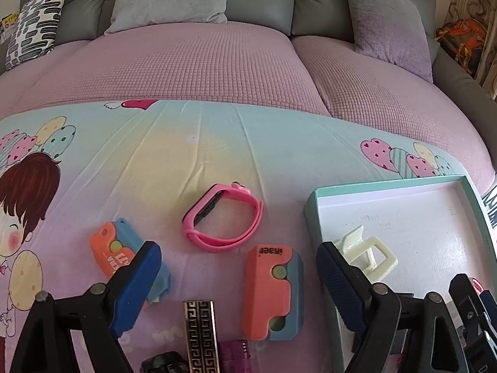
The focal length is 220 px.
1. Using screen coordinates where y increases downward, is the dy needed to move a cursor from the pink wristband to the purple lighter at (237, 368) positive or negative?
positive
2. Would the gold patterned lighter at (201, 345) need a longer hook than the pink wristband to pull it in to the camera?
no
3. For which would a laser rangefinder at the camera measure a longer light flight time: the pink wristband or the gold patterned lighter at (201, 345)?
the pink wristband
